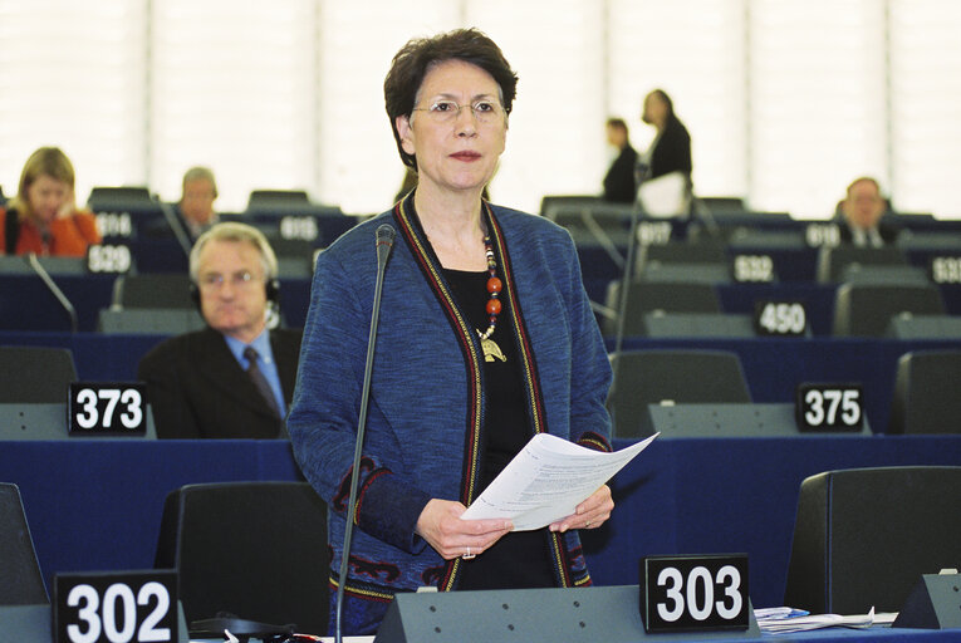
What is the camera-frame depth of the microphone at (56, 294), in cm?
956.1
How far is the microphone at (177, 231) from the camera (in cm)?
1271.7
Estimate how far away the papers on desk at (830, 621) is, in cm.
308.9
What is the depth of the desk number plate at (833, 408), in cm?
597.2
